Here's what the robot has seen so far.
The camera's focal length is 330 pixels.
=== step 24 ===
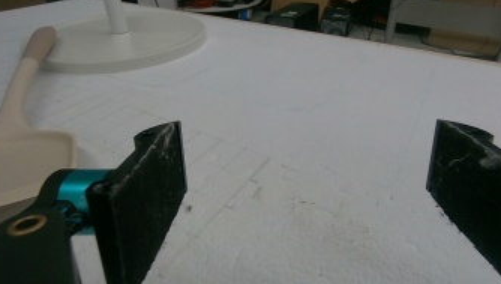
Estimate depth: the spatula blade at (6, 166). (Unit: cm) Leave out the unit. 20.2
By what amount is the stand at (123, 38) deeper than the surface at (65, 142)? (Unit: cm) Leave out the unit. 18.1
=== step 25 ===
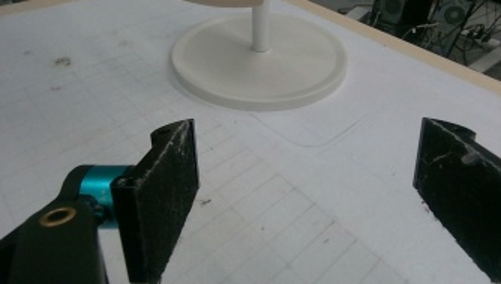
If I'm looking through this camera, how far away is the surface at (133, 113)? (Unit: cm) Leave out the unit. 32.0
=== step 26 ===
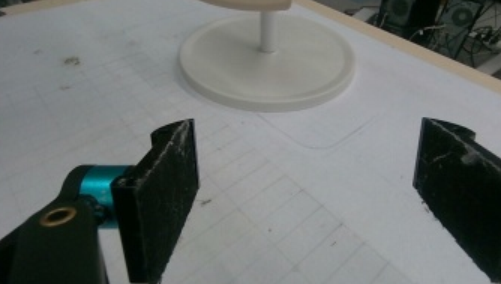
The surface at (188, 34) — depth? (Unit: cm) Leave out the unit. 44.0
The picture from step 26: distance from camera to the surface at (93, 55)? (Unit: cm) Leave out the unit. 40.1
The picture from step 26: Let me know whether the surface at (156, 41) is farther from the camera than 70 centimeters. no
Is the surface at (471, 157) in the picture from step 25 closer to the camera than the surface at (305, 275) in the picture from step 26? yes
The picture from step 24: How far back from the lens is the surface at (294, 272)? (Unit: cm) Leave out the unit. 14.3
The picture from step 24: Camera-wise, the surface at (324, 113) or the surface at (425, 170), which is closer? surface at (425, 170)
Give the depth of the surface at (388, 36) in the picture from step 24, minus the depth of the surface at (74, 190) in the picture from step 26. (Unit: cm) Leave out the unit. 176.2
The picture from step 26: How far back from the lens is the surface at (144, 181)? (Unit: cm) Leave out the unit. 7.1
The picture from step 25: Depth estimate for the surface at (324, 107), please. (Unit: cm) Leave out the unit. 32.6
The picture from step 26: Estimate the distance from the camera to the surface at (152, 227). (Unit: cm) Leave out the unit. 7.4
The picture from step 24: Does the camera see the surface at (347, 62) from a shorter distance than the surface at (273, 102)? no
